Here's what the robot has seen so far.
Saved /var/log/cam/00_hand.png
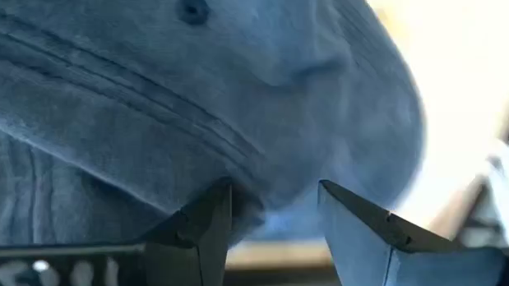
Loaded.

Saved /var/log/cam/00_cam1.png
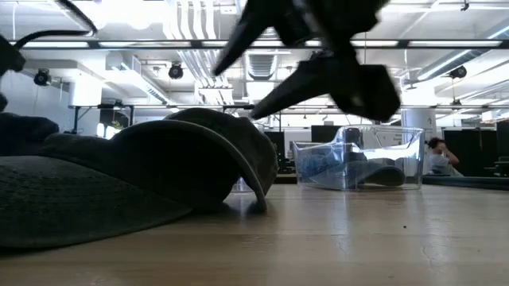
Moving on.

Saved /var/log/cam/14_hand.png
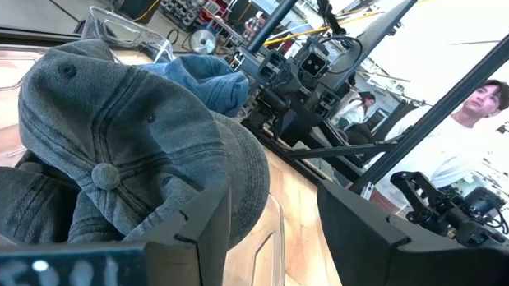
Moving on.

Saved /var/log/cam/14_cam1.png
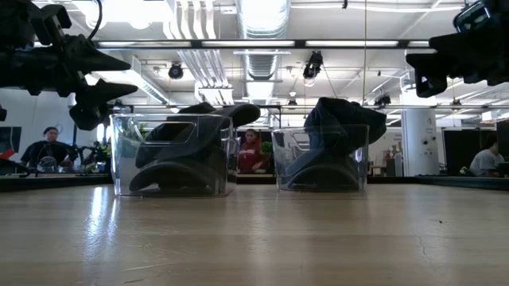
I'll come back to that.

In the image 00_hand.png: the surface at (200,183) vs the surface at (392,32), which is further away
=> the surface at (392,32)
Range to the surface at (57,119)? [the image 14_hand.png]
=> approx. 155 millimetres
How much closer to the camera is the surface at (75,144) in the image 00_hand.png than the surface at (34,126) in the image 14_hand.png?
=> 68 millimetres
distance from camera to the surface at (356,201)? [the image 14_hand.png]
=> approx. 85 millimetres
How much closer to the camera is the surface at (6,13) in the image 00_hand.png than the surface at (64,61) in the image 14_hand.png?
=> 82 millimetres
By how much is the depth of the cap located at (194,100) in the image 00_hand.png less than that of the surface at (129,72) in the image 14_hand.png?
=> 83 millimetres
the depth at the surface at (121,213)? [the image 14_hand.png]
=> approx. 160 millimetres
